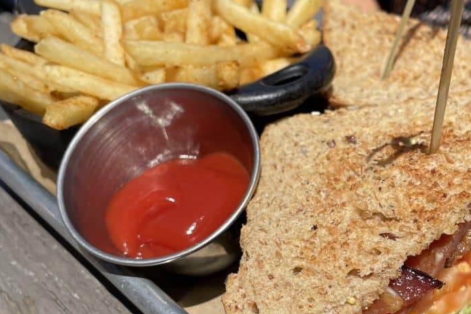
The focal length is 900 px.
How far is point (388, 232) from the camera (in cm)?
34.4
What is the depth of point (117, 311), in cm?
37.1
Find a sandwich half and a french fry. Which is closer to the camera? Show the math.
Sandwich half: pixel (412, 60), depth: about 46.3 cm
French fry: pixel (195, 54), depth: about 41.8 cm
Comparison: 41.8 < 46.3
Answer: french fry
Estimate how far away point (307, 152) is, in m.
0.40
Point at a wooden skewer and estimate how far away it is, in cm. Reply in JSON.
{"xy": [449, 52], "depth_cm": 32.8}
